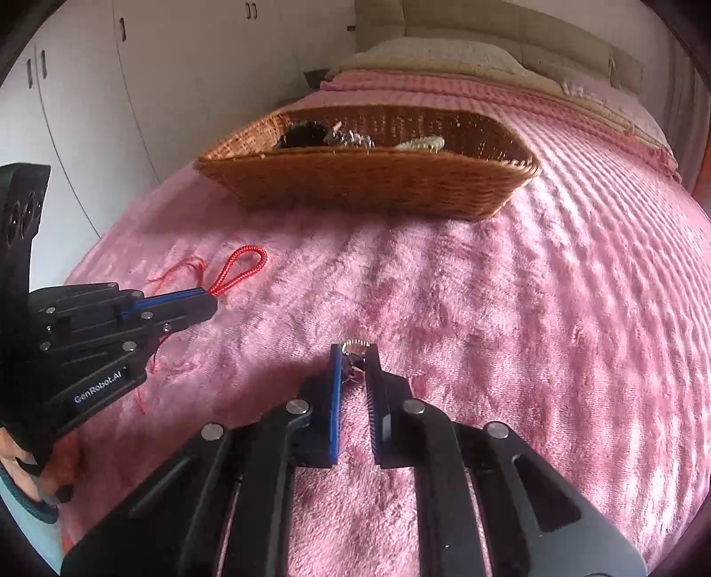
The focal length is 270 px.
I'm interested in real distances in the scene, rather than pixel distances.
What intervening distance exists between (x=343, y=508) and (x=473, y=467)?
61 mm

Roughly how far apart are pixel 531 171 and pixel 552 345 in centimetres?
11.4

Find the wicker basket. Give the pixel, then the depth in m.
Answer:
(369, 186), 0.191 m

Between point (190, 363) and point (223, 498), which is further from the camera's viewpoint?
point (190, 363)

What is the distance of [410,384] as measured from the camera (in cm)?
12.5

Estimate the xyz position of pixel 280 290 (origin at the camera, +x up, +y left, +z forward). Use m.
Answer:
(-0.001, 0.048, 0.171)

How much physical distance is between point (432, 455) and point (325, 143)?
252 millimetres

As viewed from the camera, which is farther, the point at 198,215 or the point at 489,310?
the point at 198,215

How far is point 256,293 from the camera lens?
0.562ft

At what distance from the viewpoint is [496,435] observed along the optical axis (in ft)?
0.209

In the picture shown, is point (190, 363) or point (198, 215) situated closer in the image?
point (190, 363)

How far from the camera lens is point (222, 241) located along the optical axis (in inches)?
8.36

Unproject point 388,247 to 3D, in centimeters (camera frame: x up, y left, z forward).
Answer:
(2.9, -2.4, 19.0)

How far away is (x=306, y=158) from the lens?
0.556ft

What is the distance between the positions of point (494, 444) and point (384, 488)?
0.195 ft

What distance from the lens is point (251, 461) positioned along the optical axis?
0.056 meters

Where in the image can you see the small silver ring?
[354, 345]

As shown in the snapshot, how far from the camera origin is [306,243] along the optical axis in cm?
20.0

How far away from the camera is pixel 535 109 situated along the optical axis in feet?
2.031
